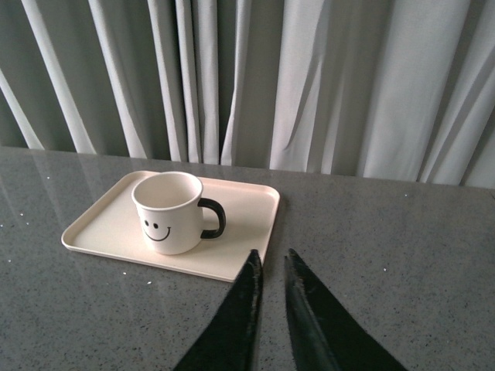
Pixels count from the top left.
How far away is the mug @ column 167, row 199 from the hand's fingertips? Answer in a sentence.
Measured at the fingertips, my distance to the mug @ column 167, row 199 is 0.390 m.
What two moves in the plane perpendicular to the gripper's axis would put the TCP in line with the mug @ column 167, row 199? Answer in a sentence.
To line the gripper up with the mug @ column 167, row 199 in its own frame, it should move 0.131 m to the left and 0.178 m down.
